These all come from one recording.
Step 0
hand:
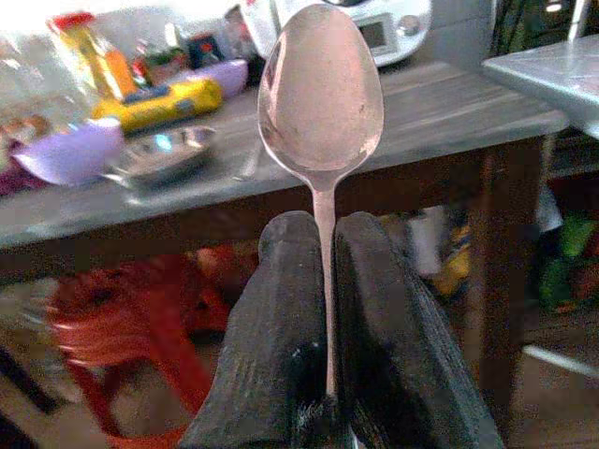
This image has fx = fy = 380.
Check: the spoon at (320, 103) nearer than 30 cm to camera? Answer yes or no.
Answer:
Yes.
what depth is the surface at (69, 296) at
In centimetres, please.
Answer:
81.0 cm.
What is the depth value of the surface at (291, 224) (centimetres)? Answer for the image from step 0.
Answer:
9.9 cm.
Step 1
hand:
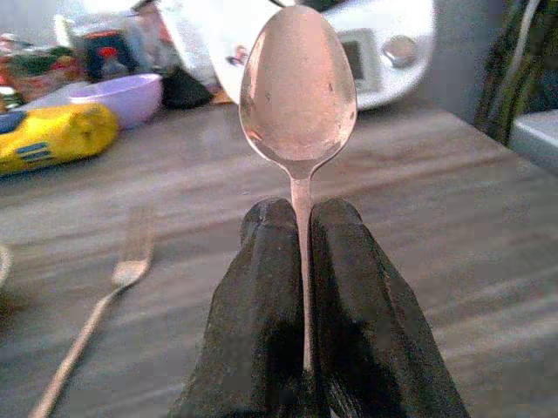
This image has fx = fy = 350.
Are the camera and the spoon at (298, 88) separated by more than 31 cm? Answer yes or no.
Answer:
No.
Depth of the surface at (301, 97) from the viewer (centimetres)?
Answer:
12.4 cm.
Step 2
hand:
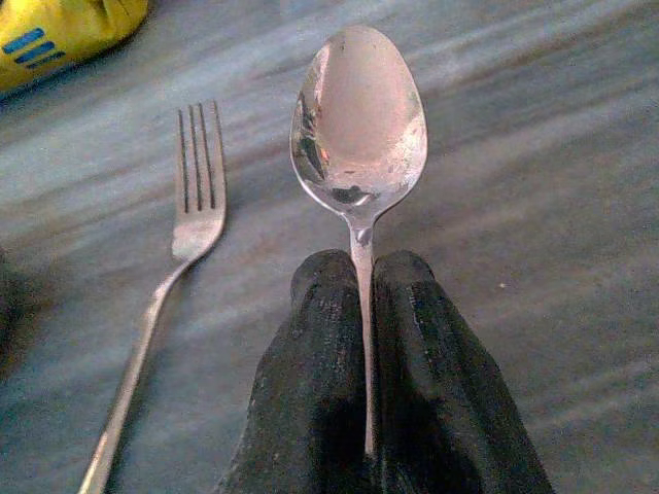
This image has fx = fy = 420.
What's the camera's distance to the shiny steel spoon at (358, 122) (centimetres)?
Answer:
12.2 cm.
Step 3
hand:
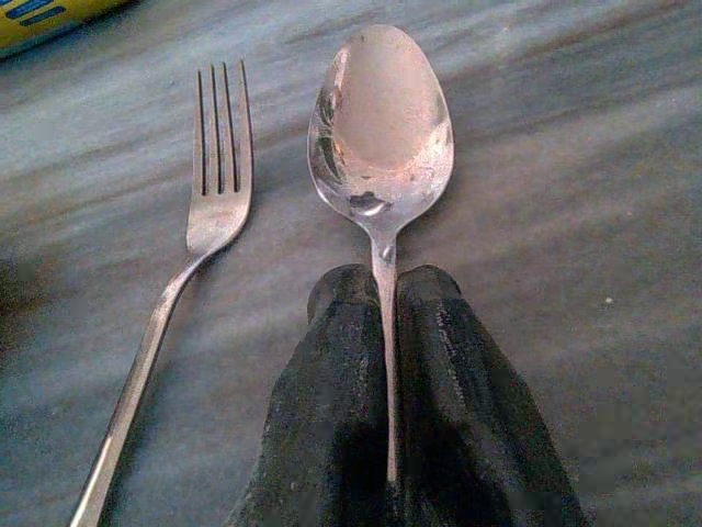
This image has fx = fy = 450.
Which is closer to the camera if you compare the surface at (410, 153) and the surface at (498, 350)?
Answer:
The surface at (498, 350).
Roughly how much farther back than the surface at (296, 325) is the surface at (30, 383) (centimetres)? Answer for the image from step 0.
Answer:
100.3 cm.
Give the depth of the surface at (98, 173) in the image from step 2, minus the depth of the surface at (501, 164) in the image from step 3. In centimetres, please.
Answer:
9.6 cm.
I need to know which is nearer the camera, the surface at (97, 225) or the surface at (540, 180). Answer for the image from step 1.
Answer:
The surface at (540, 180).
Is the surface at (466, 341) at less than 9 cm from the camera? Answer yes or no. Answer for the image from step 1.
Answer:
No.
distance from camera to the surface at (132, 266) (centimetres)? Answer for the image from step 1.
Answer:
24.4 cm.
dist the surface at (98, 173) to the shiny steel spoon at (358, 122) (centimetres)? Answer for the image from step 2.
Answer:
15.5 cm.
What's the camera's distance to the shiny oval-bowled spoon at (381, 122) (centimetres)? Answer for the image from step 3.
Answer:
12.3 cm.
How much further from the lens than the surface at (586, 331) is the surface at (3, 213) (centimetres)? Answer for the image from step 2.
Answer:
12.7 cm.
